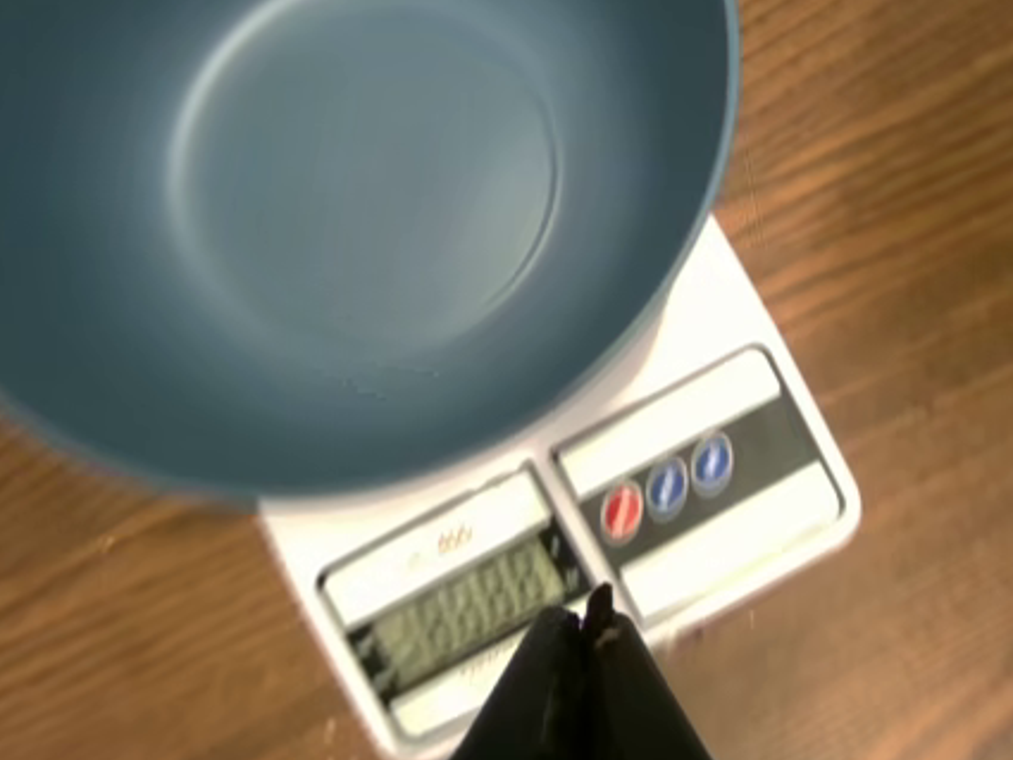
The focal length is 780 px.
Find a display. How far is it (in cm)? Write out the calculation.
Location: (477, 606)
Edges: (387, 655), (553, 566)
Size in the image = sqrt((553 - 387)^2 + (655 - 566)^2) = 188 px
Real size: about 5.1 cm
Distance from the camera = focal length * real size / size in the image = 780 * 5.1 / 188 = 21.2 cm
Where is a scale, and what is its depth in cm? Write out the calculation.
Location: (673, 491)
Edges: (319, 642), (796, 371)
Size in the image = sqrt((796 - 319)^2 + (642 - 371)^2) = 549 px
Real size: about 15.1 cm
Distance from the camera = focal length * real size / size in the image = 780 * 15.1 / 549 = 21.5 cm
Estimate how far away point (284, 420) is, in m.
0.177
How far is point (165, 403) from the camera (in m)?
0.162
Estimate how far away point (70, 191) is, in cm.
18.1
